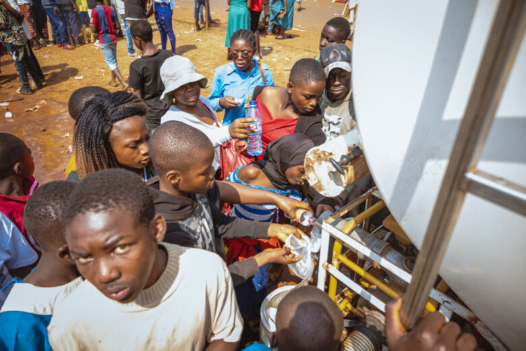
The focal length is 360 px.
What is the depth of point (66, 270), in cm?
111.3
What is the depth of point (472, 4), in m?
0.85
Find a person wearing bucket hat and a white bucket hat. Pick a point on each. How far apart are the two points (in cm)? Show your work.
Person wearing bucket hat: at (196, 104), depth ≈ 208.0 cm
White bucket hat: at (179, 75), depth ≈ 192.2 cm
Gap in the image plane ≈ 13.6 cm
Depth gap = 208.0 − 192.2 = 15.8 cm
Total distance = √(gap in the image plane² + depth gap²) = √(13.6² + 15.8²) = 20.8 cm
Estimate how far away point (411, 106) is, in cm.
98.2
